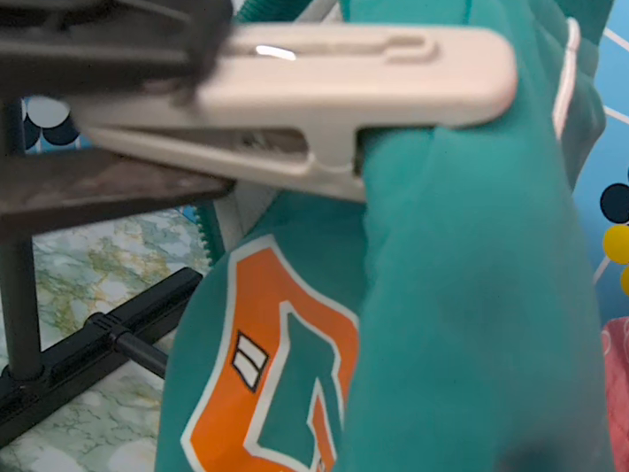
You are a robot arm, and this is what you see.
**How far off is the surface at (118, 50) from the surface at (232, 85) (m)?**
They're about 0.014 m apart.

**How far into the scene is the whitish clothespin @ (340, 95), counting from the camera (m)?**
Maybe 0.080 m.

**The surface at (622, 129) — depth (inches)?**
Approximately 17.8 in.

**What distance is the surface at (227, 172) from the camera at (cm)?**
9.8 cm from the camera.

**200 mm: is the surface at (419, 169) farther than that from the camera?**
no

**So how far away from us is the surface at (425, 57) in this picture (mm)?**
Maybe 80 mm.

